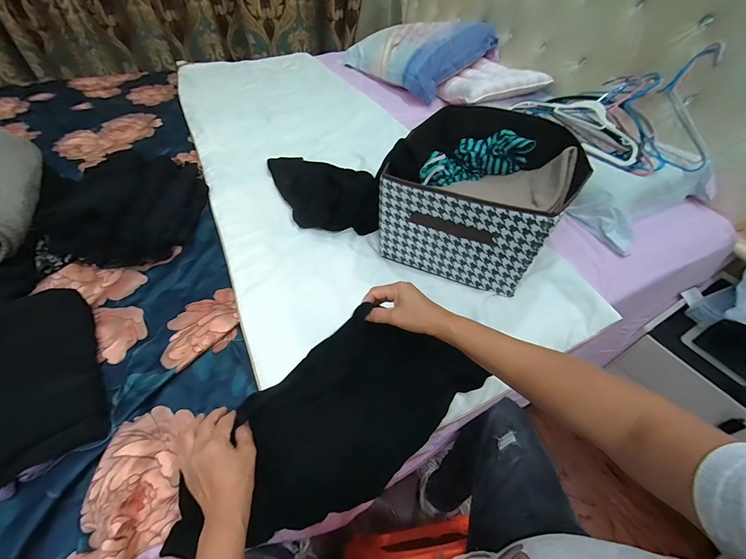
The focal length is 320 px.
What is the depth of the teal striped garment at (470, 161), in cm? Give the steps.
Endpoints: (421, 168), (535, 146)
Actual size: about 30.5 cm
Size in pixels = sqrt((535 - 421)^2 + (168 - 146)^2) = 116 px
Distance from the camera = focal length * actual size / size in pixels = 320 * 30.5 / 116 = 84.1 cm
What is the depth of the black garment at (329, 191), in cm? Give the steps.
Endpoints: (270, 173), (378, 185)
Actual size: about 27.6 cm
Size in pixels = sqrt((378 - 270)^2 + (185 - 173)^2) = 109 px
Distance from the camera = focal length * actual size / size in pixels = 320 * 27.6 / 109 = 81.0 cm
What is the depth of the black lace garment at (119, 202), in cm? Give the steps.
Endpoints: (42, 208), (204, 208)
Actual size: about 36.3 cm
Size in pixels = 204 - 42 = 162 px
Distance from the camera = focal length * actual size / size in pixels = 320 * 36.3 / 162 = 71.7 cm
